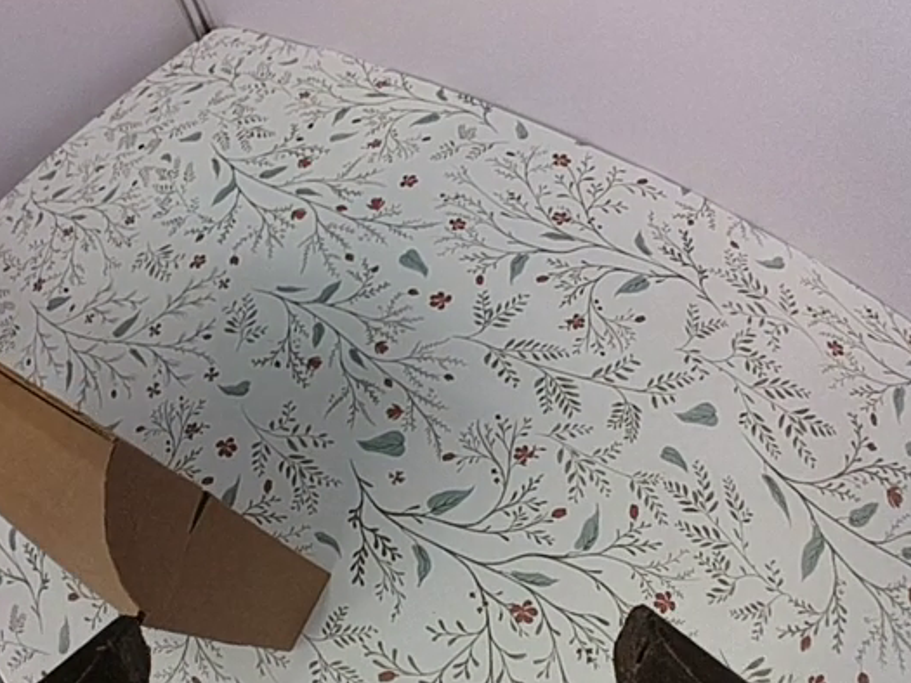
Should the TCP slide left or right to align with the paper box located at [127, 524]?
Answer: left
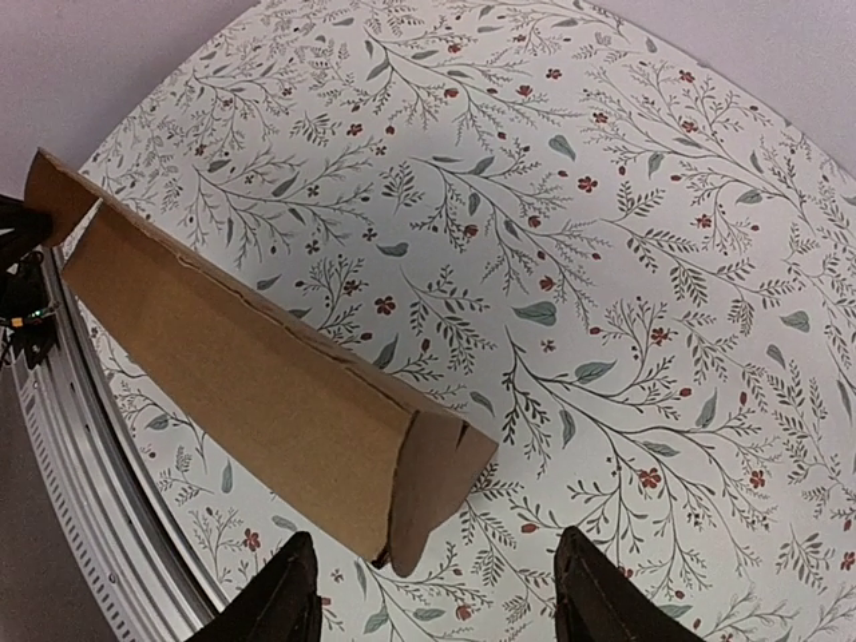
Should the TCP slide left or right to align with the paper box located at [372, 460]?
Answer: left
